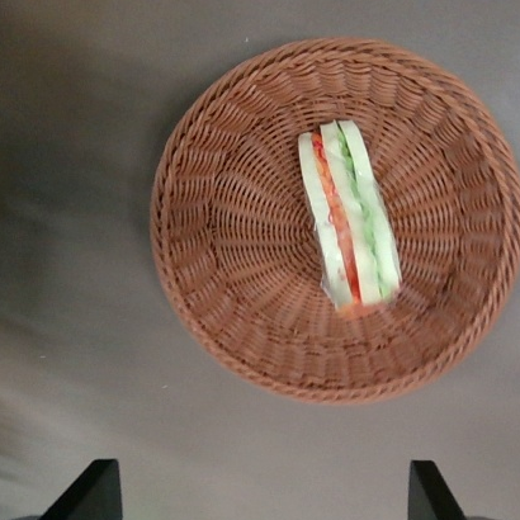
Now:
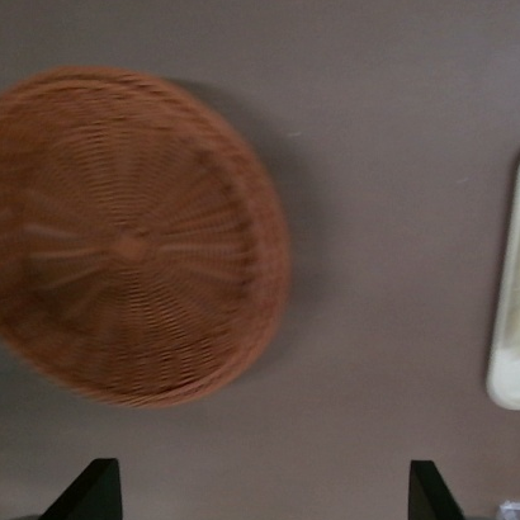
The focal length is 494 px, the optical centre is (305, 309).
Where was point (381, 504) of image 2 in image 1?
out of view
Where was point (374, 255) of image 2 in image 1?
out of view
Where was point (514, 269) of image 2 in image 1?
out of view
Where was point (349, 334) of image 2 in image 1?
[494, 384]
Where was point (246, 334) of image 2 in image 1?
[418, 359]
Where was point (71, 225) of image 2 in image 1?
[278, 189]
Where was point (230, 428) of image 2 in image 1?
[332, 433]
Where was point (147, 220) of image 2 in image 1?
hidden
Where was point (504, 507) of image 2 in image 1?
out of view
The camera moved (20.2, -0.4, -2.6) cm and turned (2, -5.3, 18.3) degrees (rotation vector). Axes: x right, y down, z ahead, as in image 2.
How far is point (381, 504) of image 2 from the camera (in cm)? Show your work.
Match in image 1: out of view, so can't triangulate
Depth by eye ~ 57.0 cm
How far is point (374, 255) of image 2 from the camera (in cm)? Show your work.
Match in image 1: out of view, so can't triangulate
Depth by eye ~ 45.6 cm
